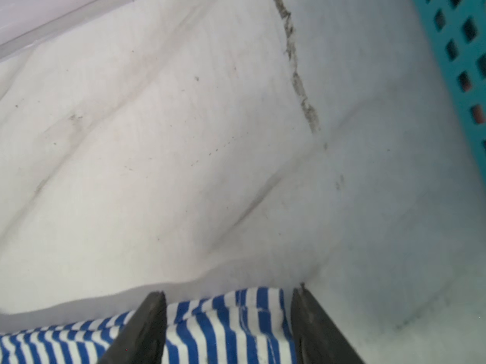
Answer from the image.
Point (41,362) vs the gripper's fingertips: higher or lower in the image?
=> lower
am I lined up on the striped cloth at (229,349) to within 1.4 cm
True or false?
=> false
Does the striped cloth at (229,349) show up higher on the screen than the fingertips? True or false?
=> false
